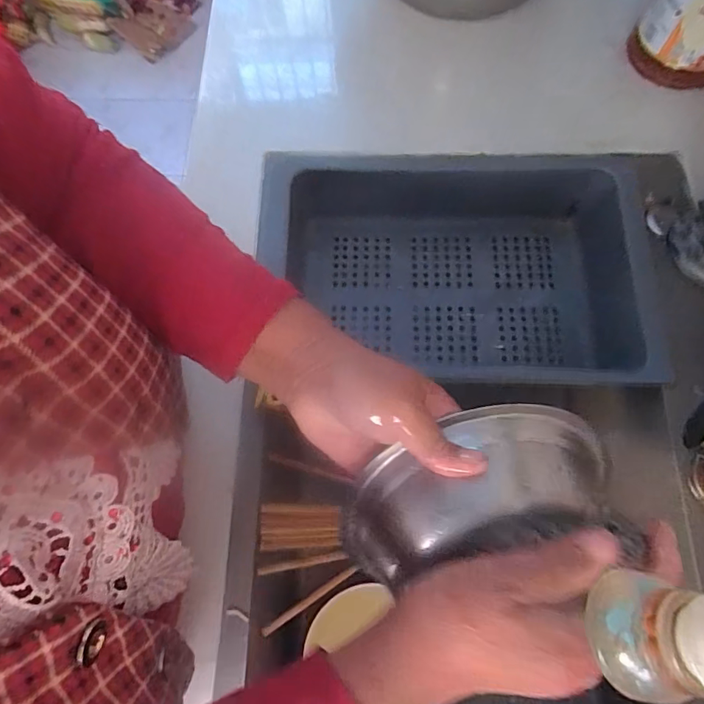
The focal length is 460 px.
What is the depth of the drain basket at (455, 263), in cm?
50.6
